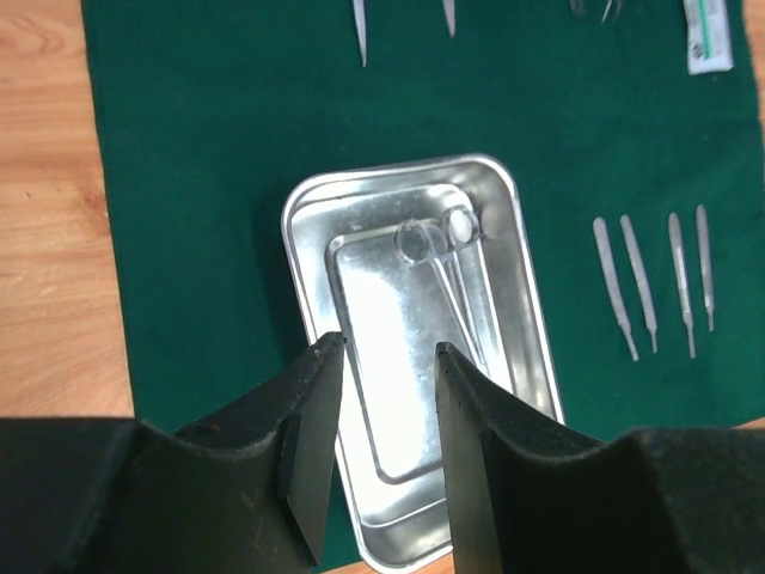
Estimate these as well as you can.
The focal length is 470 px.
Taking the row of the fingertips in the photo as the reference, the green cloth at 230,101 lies above it.
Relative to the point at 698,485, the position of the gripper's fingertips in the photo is higher.
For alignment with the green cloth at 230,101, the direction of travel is left.
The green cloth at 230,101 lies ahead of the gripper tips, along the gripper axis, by 7.6 inches.
